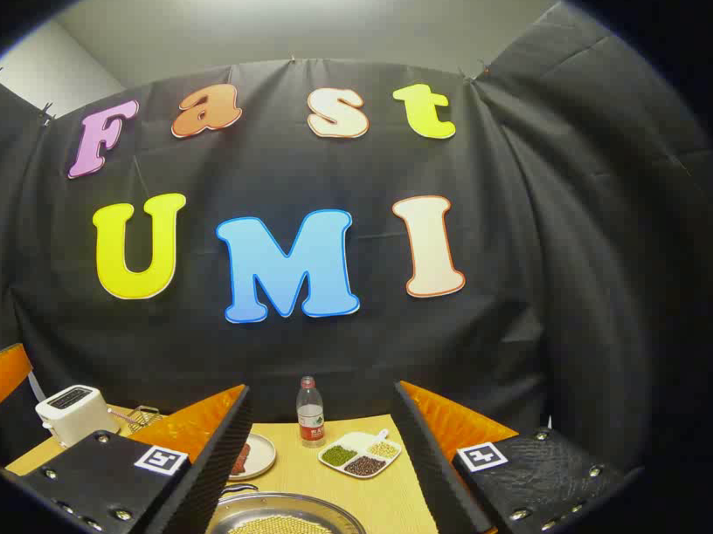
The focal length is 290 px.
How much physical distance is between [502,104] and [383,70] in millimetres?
479

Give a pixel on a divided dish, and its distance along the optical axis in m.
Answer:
[360,455], 0.487 m

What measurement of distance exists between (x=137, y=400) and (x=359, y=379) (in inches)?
26.97

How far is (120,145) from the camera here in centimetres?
59.8

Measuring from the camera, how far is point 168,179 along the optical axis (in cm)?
64.3

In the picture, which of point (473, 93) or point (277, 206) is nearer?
point (277, 206)

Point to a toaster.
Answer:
(73, 414)

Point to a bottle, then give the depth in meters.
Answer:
(310, 414), 0.526 meters

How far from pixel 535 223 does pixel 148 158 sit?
122.8 centimetres

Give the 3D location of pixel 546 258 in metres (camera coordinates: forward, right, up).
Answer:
(0.702, 0.575, 0.032)

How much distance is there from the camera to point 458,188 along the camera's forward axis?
2.531ft

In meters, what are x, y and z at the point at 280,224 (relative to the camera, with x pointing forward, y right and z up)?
(0.691, -0.194, 0.125)

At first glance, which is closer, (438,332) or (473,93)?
(438,332)

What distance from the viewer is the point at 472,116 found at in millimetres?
822

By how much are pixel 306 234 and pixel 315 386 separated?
451 millimetres

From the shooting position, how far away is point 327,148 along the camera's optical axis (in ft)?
2.398

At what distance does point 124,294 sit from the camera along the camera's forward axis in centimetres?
58.1

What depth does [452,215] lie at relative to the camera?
0.757 meters

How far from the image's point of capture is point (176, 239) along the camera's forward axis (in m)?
0.638

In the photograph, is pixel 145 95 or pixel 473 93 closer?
pixel 145 95
